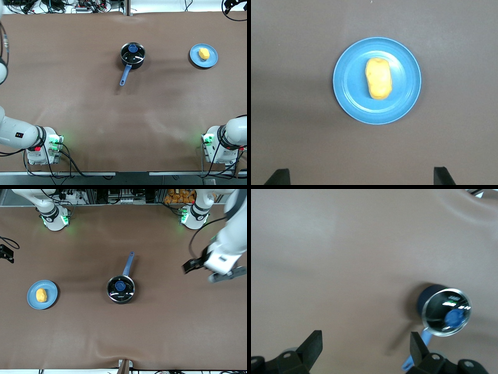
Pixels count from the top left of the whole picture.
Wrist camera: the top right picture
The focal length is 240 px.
Is pixel (443,148) nearer to the camera than the potato at (378,78), or the other way round? -> The potato at (378,78)
camera to pixel (391,36) distance pls
Round it. -> 55 cm
Depth to pixel (478,154), please. Round it. -> 60 cm
From where this photo was taken, how far away is pixel (389,21)? Round it. -> 55 cm
What's the range from the camera to pixel (298,33)? Round it. -> 54 cm
